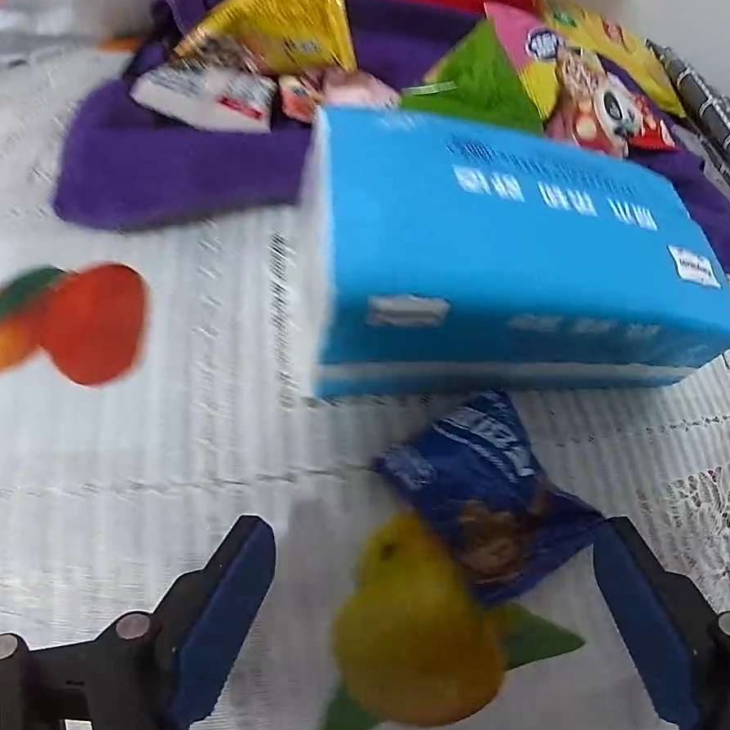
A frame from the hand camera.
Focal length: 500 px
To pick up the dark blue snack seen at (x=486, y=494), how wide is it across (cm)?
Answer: 3.8 cm
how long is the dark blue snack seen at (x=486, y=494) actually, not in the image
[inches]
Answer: 2.3 in
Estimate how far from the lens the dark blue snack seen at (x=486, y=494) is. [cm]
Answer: 14.1 cm
